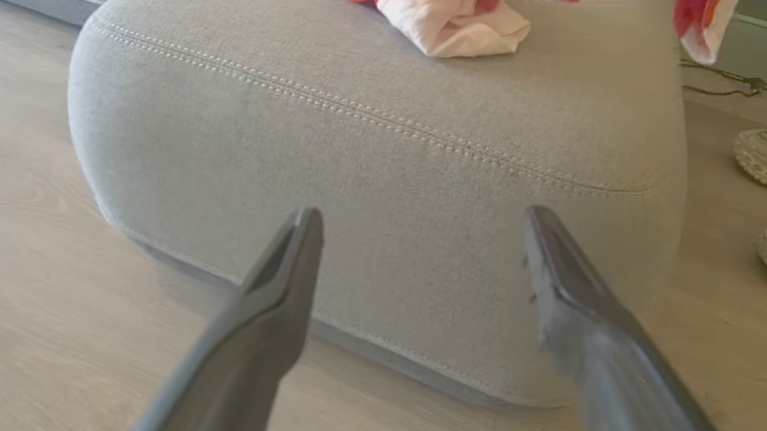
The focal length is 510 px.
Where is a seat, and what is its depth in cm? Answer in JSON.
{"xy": [421, 219], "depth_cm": 38.1}
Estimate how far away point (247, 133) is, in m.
0.40
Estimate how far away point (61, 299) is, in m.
0.58
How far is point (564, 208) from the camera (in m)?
0.35
